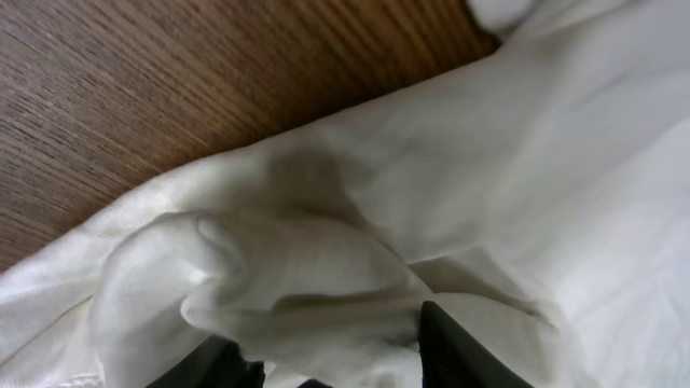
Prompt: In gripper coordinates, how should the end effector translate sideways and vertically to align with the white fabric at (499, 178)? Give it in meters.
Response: right by 0.049 and up by 0.029

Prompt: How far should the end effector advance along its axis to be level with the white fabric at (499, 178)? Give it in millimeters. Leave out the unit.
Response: 30

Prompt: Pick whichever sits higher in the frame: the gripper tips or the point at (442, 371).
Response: the gripper tips

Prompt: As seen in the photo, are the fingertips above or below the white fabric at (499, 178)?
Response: below

